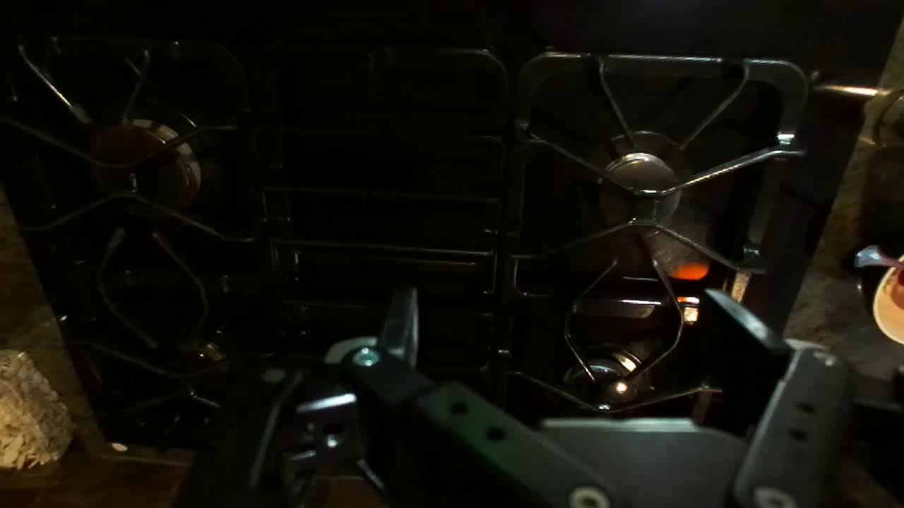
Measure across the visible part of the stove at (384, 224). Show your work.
Physical size ≈ 75.6 cm
Edges: (22, 232), (823, 216)
Apparent size = √((823 - 22)² + (232 - 216)²) = 801 px
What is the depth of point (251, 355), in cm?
55.8
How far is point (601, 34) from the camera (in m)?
0.399
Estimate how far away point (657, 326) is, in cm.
49.7
